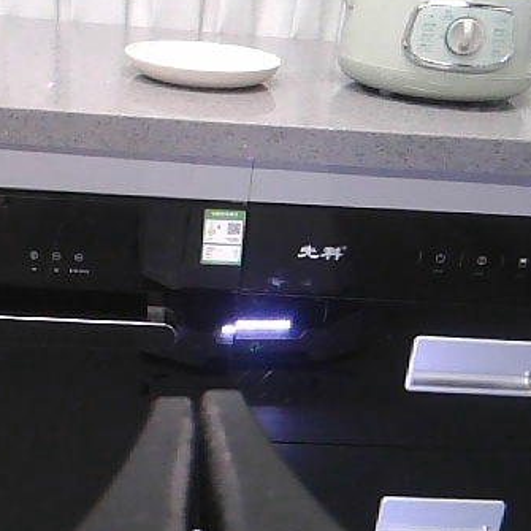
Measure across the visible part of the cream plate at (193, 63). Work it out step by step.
Actual span: about 17.4 cm
Edge pixels: (133, 61), (277, 67)
Span in the image = sqrt((277 - 133)^2 + (67 - 61)^2) = 144 px
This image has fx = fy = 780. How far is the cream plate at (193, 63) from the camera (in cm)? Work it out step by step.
Distance = focal length * actual span / span in the image = 780 * 17.4 / 144 = 94.2 cm
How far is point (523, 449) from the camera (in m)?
0.990
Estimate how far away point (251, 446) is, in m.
0.097
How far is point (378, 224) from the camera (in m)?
0.859
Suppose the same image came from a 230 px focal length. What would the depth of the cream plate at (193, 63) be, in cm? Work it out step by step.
Distance = focal length * actual span / span in the image = 230 * 17.4 / 144 = 27.8 cm
